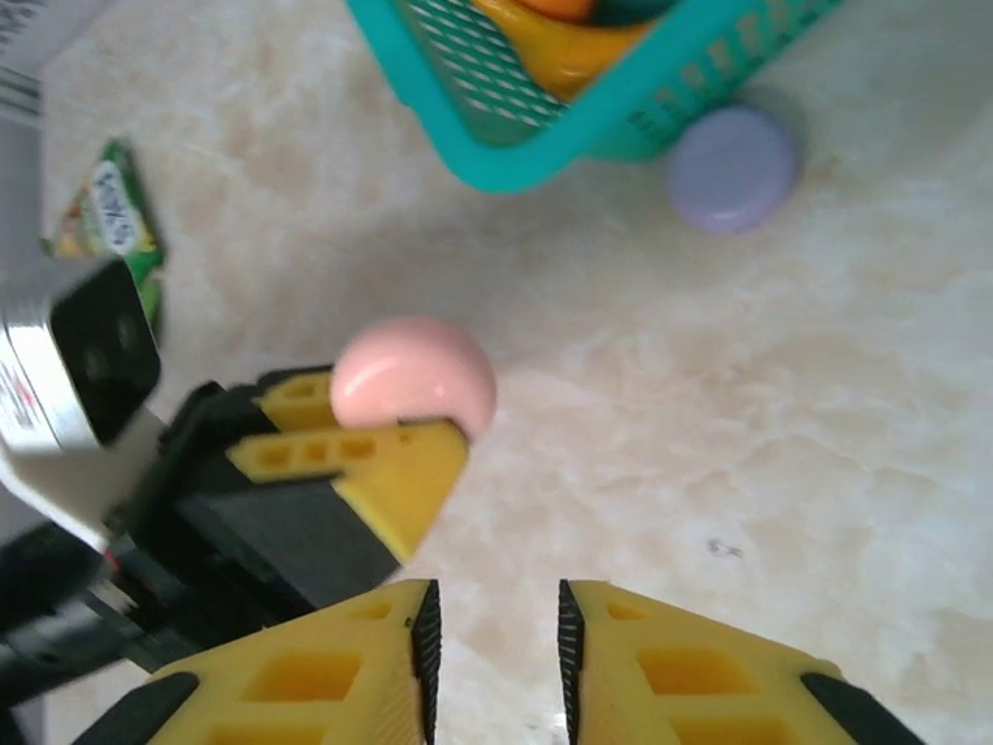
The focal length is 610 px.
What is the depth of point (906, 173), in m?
0.22
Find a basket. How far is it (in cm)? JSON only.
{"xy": [512, 148], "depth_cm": 18.8}
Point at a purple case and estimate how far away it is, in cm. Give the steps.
Location: (731, 166)
Edge pixels: (689, 129), (777, 207)
Size in pixels = sqrt((777 - 689)^2 + (207 - 129)^2) = 118 px
Physical size: about 4.7 cm
Distance = focal length * physical size / size in pixels = 610 * 4.7 / 118 = 24.3 cm
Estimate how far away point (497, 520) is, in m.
0.31
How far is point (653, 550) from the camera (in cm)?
26.4
